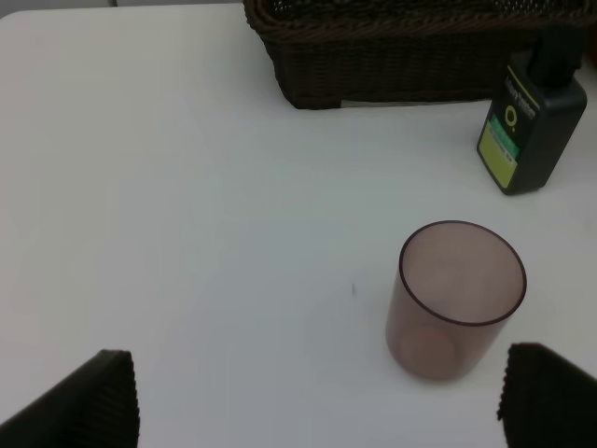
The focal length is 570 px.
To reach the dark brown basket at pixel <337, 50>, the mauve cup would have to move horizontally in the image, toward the left.
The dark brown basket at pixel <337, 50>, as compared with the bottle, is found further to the left in the image.
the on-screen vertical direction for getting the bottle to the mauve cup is down
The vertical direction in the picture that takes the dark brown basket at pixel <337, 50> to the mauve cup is down.
